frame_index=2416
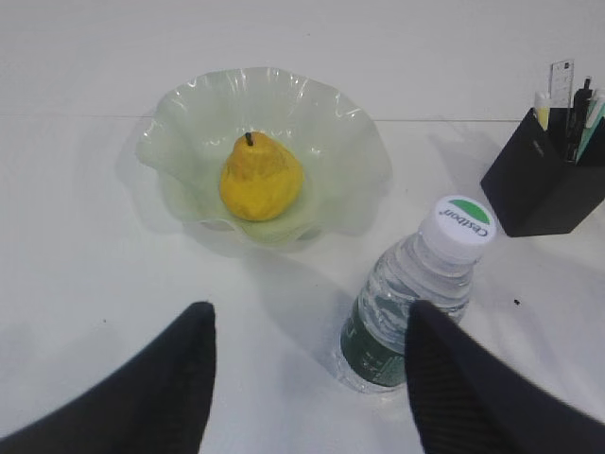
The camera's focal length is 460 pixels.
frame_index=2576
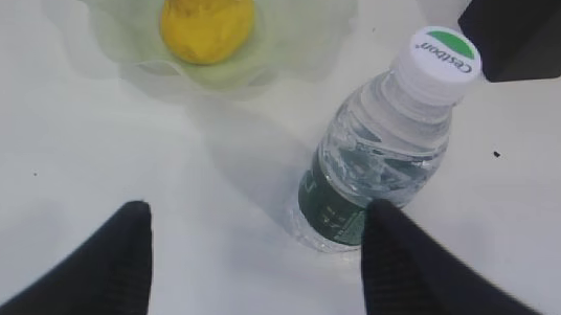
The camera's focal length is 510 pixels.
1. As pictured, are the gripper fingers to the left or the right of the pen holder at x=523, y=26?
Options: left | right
left
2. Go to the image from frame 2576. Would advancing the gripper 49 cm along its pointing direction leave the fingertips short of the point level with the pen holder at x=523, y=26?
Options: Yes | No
No
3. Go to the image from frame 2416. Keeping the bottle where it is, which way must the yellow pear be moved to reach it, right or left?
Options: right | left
right
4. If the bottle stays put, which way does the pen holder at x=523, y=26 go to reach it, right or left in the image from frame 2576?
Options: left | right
left
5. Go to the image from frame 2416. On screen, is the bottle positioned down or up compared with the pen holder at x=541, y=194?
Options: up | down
down
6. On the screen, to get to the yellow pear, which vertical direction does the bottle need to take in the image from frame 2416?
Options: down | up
up
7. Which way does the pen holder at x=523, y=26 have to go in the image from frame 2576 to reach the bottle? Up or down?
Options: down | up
down
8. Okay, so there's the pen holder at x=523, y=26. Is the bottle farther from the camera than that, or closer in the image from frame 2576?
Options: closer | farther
closer
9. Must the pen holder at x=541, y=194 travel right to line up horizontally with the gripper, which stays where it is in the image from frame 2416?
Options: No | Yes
No
